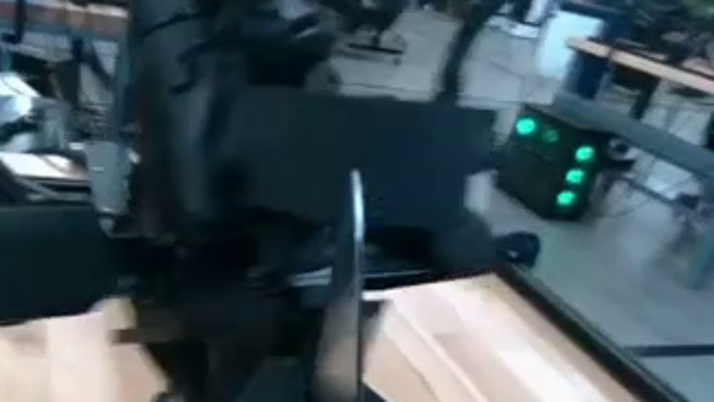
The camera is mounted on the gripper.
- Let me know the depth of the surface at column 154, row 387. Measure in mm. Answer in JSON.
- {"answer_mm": 465}
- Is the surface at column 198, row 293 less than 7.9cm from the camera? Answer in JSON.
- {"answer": false}
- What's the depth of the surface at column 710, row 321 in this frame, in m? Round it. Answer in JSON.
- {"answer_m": 3.06}
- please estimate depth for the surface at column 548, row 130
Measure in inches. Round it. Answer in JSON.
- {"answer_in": 149}
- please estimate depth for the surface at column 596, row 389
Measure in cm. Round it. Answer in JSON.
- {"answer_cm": 62}
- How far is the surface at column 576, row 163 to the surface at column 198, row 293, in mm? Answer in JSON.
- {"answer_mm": 3650}
